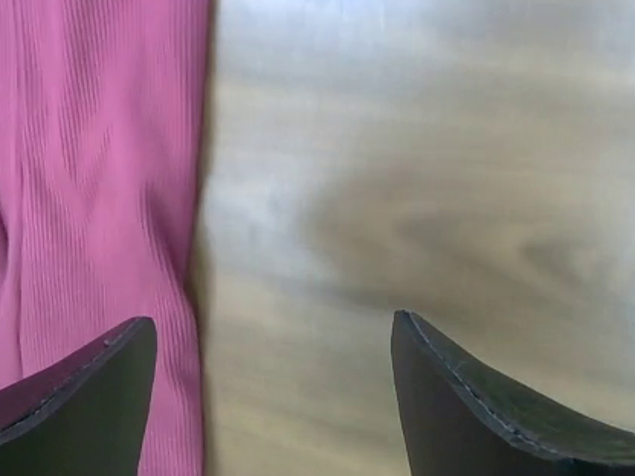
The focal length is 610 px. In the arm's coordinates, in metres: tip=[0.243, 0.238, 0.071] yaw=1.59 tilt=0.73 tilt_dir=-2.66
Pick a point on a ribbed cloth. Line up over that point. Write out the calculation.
Ribbed cloth: pixel (6, 29)
Spot straight below the gripper: (331, 280)
Offset right in the picture ≈ -0.117 m
Offset up in the picture ≈ 0.082 m
Picture right, in the arm's axes = (cos(yaw), sin(yaw)) = (cos(1.59), sin(1.59)) = (-0.019, 1.000)
Picture up, in the arm's axes = (-sin(yaw), cos(yaw)) = (-1.000, -0.019)
Move = offset right * picture right + offset up * picture up = -0.117 * (-0.019, 1.000) + 0.082 * (-1.000, -0.019) = (-0.080, -0.119) m
Target = tip + move = (0.243, 0.238) + (-0.080, -0.119) = (0.163, 0.119) m
Length of the move = sqrt((-0.080)^2 + (-0.119)^2) = 0.143 m
Lined up to begin with (within 0.02 m)? 0.143 >= 0.02, so no
